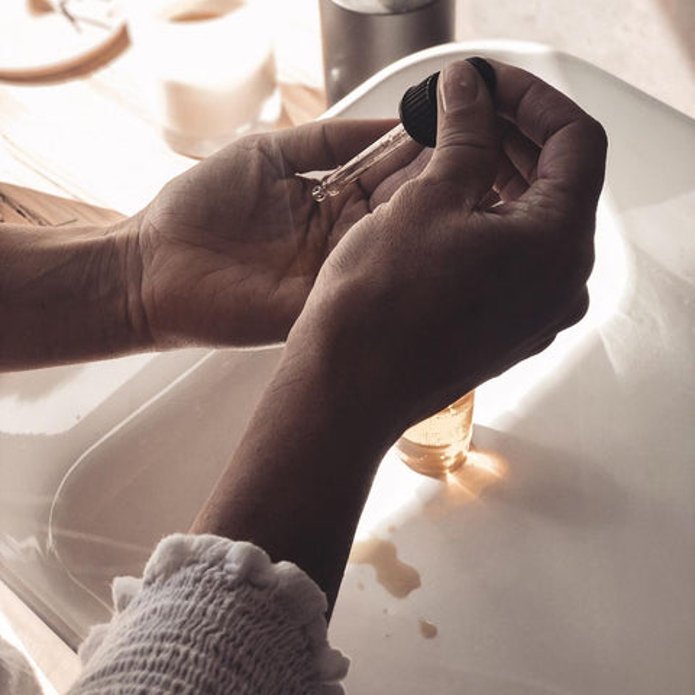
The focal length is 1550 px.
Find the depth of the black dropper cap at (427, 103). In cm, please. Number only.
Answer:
53.1
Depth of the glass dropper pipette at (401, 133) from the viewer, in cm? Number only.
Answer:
56.0
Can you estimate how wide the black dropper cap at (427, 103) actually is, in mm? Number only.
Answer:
20
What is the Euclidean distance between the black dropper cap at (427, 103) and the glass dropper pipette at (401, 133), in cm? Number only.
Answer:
3.0
